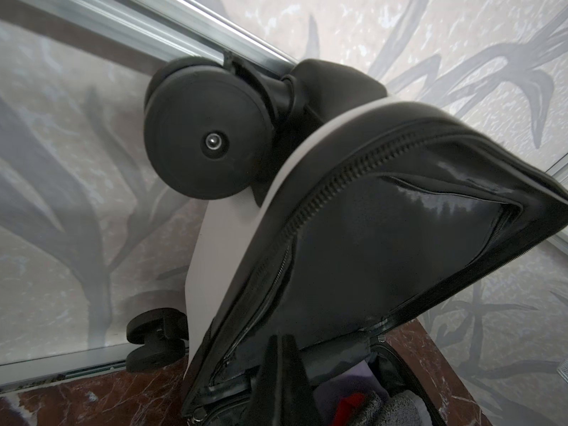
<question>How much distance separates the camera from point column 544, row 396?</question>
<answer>About 54.4 cm from the camera.</answer>
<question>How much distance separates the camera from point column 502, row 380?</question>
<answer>About 60.1 cm from the camera.</answer>
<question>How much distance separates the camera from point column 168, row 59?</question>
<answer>About 13.0 cm from the camera.</answer>
